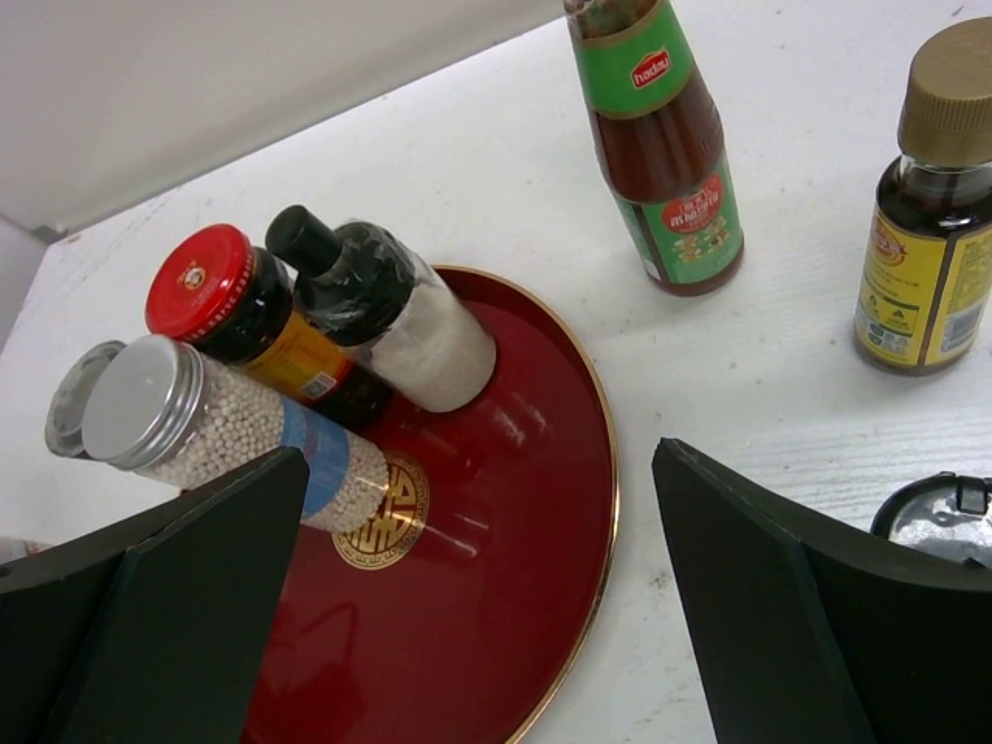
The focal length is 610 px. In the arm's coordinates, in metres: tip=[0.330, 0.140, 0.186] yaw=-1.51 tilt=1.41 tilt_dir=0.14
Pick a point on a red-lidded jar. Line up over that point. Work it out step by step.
Red-lidded jar: at (222, 290)
Going straight down, the gripper lands at: (654, 579)
Offset right in the image ~ -0.147 m
Offset up in the image ~ 0.119 m
Image right, in the arm's axes = (cos(yaw), sin(yaw)) = (cos(-1.51), sin(-1.51)) = (0.061, -0.998)
Image up, in the arm's axes = (-sin(yaw), cos(yaw)) = (0.998, 0.061)
Move = offset right * image right + offset up * image up = -0.147 * (0.061, -0.998) + 0.119 * (0.998, 0.061) = (0.110, 0.154) m
Target = tip + move = (0.330, 0.140) + (0.110, 0.154) = (0.440, 0.294) m
Length of the move = sqrt(0.110**2 + 0.154**2) = 0.189 m
Lined up before the move (within 0.02 m)? 0.189 >= 0.02, so no
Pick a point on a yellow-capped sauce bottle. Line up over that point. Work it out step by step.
Yellow-capped sauce bottle: at (927, 262)
Going straight down, the gripper lands at: (654, 579)
Offset right in the image ~ 0.124 m
Offset up in the image ~ 0.071 m
Image right, in the arm's axes = (cos(yaw), sin(yaw)) = (cos(-1.51), sin(-1.51)) = (0.061, -0.998)
Image up, in the arm's axes = (-sin(yaw), cos(yaw)) = (0.998, 0.061)
Move = offset right * image right + offset up * image up = 0.124 * (0.061, -0.998) + 0.071 * (0.998, 0.061) = (0.078, -0.119) m
Target = tip + move = (0.330, 0.140) + (0.078, -0.119) = (0.408, 0.021) m
Length of the move = sqrt(0.078**2 + (-0.119)**2) = 0.142 m
Lined up before the move (within 0.02 m)? 0.142 >= 0.02, so no
